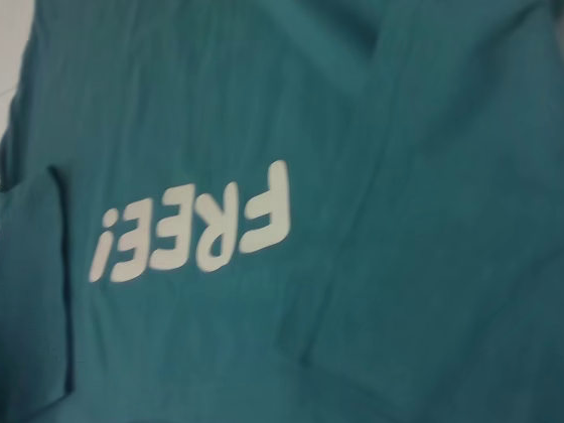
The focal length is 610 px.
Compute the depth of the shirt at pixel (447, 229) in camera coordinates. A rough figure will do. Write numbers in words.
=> twenty-five centimetres
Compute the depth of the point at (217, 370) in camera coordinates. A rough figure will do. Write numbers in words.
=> thirty-two centimetres
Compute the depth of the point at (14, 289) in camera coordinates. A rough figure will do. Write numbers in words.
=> forty-eight centimetres
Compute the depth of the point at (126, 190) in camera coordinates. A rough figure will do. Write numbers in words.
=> forty-three centimetres
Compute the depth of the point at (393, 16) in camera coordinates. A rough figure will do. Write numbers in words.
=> twenty-eight centimetres
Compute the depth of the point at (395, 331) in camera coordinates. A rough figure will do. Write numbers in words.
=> twenty-five centimetres
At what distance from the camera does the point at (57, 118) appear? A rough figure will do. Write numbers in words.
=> fifty-three centimetres
